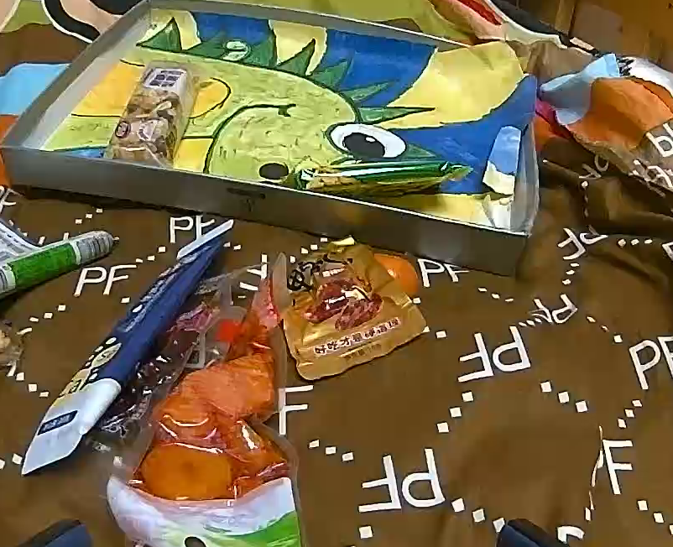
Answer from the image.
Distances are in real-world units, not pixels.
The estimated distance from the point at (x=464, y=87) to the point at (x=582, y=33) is 29.8 cm.
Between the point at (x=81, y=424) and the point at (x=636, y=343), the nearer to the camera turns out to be the point at (x=81, y=424).
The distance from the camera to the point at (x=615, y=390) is 27.1 cm.
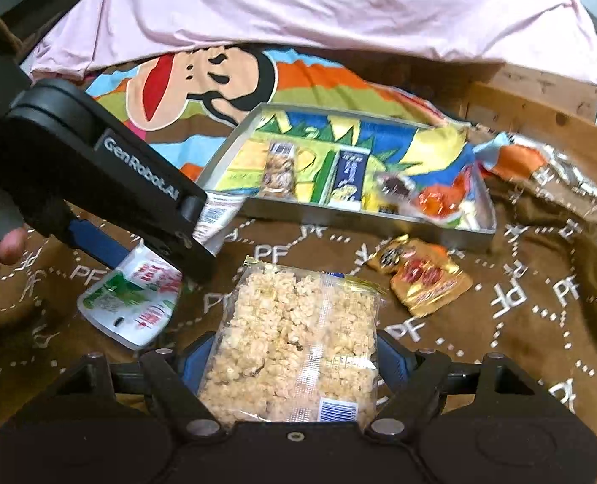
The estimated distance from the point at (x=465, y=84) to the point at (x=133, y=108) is 72.0 cm.
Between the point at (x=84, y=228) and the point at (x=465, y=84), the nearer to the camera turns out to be the point at (x=84, y=228).
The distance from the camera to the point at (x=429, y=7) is 49.2 cm.
